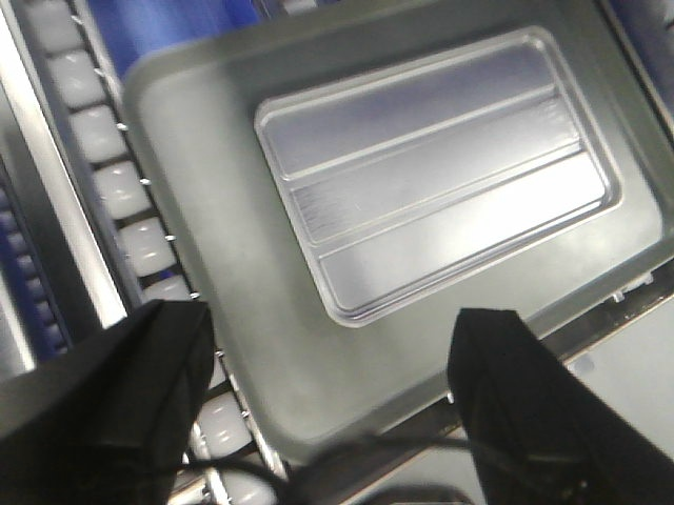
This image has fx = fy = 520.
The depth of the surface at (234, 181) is 30 centimetres.
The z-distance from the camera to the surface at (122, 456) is 7 centimetres.
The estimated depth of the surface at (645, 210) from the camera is 37 centimetres.
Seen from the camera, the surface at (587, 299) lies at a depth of 34 centimetres.
